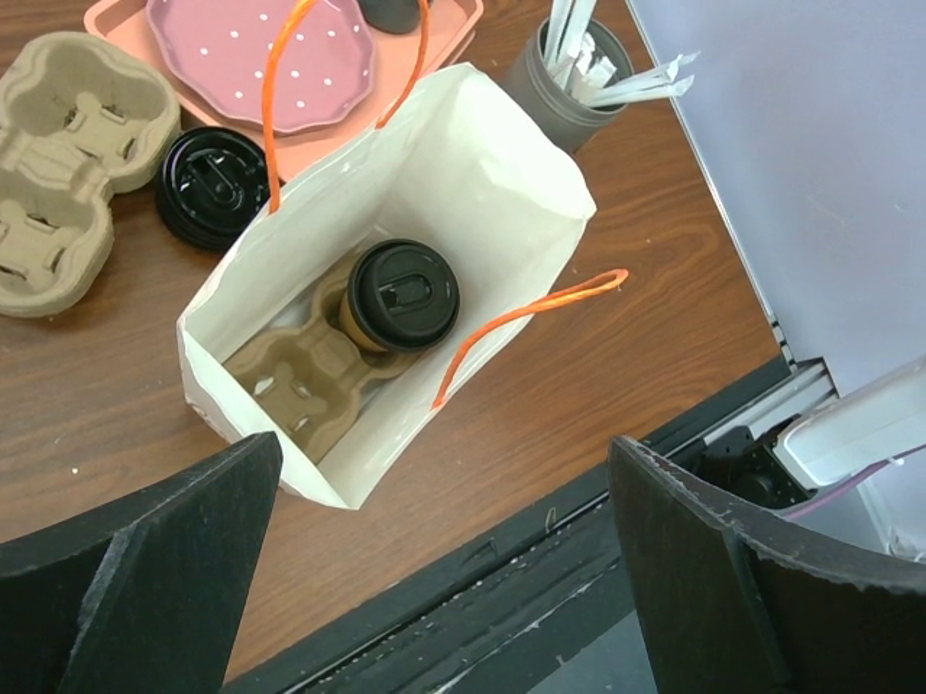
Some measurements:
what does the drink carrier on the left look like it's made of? Molded paper pulp
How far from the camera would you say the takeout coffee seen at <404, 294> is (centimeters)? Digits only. 42.2
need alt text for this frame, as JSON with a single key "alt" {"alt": "Wrist camera view of an open white bag with orange handles on a wood-look table, with a black-lidded cup inside"}
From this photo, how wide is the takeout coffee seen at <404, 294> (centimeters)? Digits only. 8.6
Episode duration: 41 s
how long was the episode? 41 s
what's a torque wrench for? It tightens a fastener to a set torque so it isn't left too loose or overtightened.
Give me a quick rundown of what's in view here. An open white bag with orange handles sits on a wood-look tabletop, holding a lidded cup in a molded carrier. Around it are another carrier, black lids, a pink polka-dot plate on a peach tray, and a grey container of wrapped sticks or straws. Dark gripper fingers show at the bottom corners.
